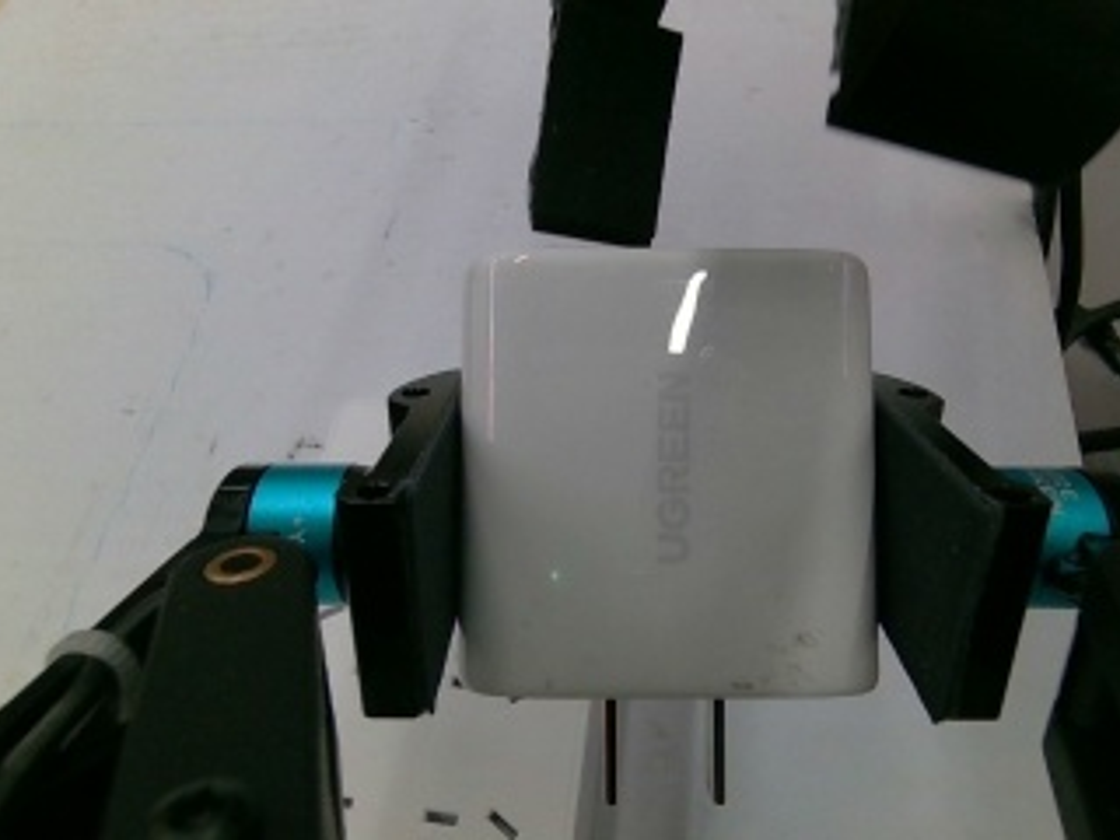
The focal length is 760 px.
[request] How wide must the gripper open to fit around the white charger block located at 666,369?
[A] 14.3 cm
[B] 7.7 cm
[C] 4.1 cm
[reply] [C] 4.1 cm
